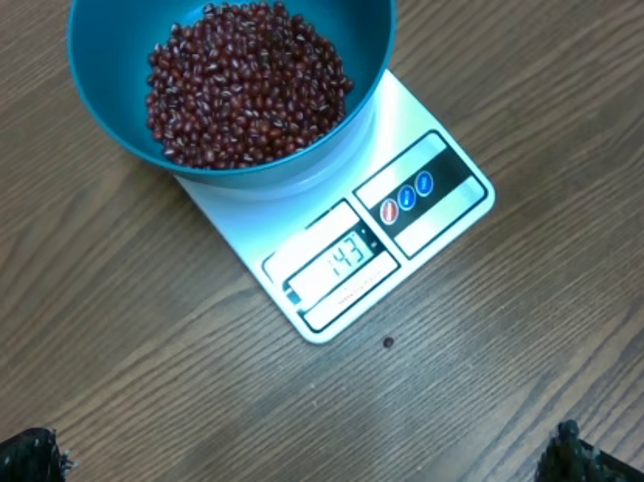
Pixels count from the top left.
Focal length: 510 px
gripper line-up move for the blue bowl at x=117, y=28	left 10.7 centimetres / up 7.6 centimetres
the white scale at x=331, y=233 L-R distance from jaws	right 1.5 centimetres
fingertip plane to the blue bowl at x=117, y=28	24.4 centimetres
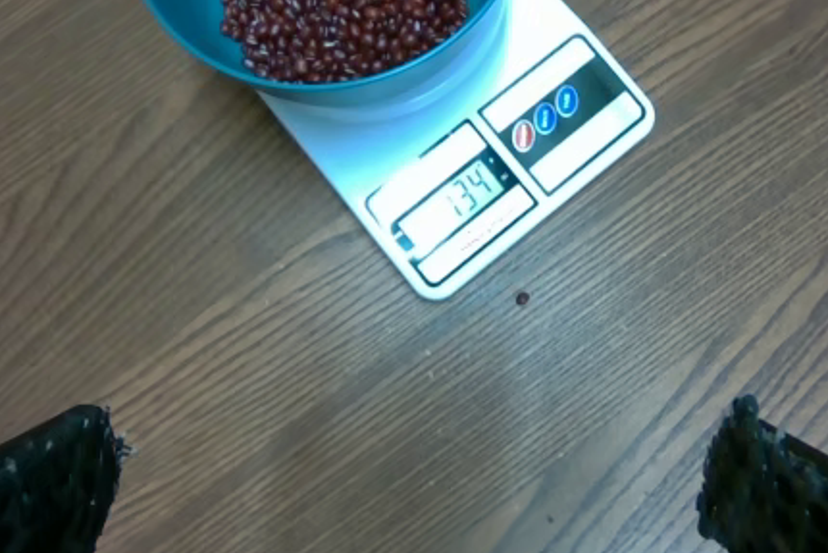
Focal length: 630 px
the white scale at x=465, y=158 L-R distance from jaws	right 2.1 centimetres
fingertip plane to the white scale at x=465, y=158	22.2 centimetres
